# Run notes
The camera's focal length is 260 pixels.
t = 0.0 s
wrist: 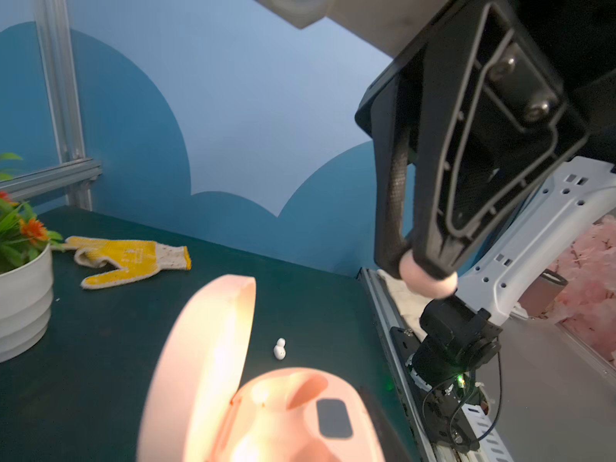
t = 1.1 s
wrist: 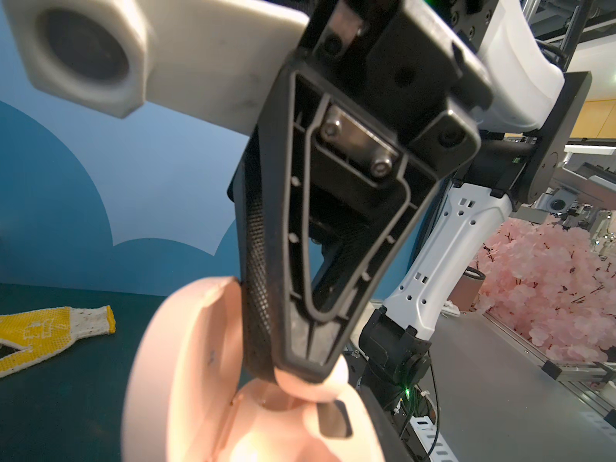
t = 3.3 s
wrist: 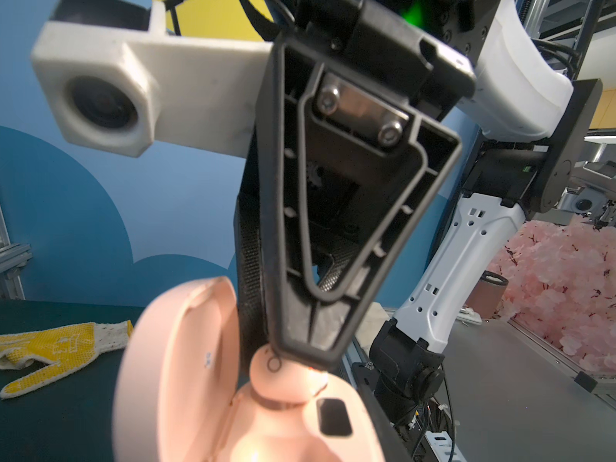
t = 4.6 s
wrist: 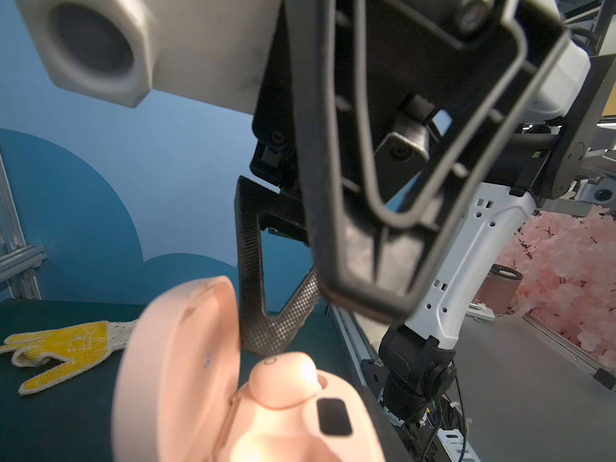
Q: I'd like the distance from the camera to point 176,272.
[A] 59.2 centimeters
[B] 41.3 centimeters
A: A
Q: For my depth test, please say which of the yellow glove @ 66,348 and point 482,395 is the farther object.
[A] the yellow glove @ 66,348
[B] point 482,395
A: B
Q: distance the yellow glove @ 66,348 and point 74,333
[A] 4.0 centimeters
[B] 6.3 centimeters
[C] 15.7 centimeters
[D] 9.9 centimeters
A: A
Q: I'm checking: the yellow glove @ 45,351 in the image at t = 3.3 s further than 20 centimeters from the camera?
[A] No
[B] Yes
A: B
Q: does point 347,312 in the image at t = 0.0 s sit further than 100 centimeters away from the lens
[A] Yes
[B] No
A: B
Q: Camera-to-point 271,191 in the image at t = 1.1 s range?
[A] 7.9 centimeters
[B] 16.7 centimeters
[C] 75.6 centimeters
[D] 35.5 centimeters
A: A
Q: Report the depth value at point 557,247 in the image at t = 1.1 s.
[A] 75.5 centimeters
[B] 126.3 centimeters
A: A
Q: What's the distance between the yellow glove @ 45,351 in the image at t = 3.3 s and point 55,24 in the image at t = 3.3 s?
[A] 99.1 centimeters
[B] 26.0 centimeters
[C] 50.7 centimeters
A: C
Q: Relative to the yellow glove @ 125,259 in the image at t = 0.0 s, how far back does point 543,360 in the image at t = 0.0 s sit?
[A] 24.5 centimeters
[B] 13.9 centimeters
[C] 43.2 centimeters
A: B
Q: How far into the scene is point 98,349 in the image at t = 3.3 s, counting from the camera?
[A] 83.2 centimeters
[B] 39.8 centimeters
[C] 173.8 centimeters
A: B
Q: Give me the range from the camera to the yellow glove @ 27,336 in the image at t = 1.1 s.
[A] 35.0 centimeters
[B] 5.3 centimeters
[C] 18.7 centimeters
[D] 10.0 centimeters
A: A
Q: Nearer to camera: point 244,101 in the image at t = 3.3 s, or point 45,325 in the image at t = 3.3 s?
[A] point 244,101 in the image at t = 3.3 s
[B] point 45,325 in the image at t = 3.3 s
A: A
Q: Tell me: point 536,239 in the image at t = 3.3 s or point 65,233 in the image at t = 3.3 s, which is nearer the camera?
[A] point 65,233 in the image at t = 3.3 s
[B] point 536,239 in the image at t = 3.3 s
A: A
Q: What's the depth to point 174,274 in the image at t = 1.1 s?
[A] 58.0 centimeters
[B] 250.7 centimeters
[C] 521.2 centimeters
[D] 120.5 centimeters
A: A
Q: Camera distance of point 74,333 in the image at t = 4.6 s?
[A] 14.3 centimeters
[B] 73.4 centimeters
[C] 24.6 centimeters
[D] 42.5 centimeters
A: D
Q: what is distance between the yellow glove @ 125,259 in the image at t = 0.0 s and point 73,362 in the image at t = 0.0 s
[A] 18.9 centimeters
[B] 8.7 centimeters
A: A
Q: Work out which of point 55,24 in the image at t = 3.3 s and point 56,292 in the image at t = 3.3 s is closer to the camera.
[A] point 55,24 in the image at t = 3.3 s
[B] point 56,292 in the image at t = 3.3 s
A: A
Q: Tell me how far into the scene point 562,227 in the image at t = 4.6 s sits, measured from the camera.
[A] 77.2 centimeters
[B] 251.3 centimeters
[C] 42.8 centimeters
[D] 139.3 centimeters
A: A
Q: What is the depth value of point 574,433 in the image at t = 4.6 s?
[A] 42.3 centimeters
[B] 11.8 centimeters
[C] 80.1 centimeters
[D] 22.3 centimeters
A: A
